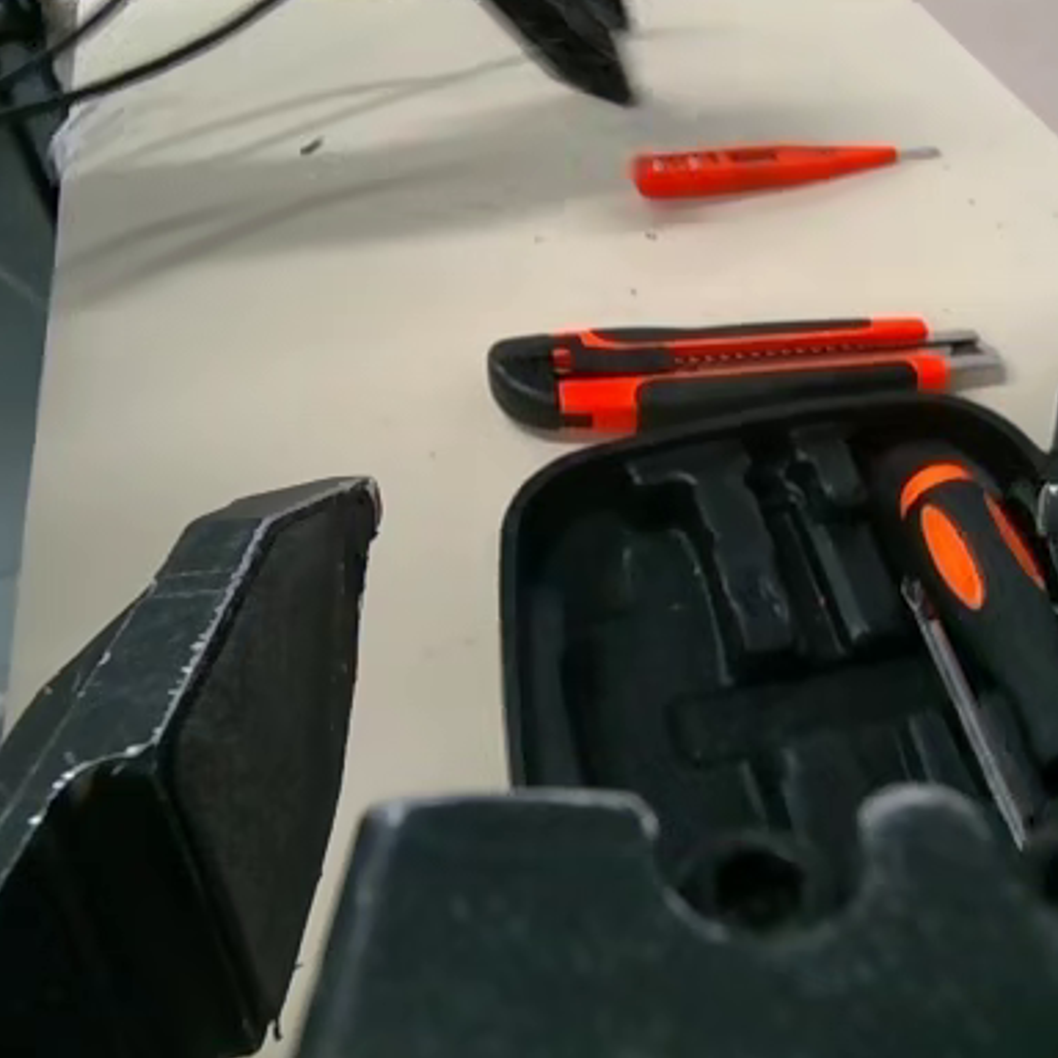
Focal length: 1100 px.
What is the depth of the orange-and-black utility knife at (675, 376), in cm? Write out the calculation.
Actual size ≈ 15.3 cm
Endpoints: (492, 390), (992, 354)
Size in the image = √((992 - 492)² + (390 - 354)²) = 501 px
Depth = focal length · actual size / size in the image = 1100 · 15.3 / 501 = 33.6 cm
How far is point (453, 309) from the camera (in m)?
0.365
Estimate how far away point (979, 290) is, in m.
0.364
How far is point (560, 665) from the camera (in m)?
0.247
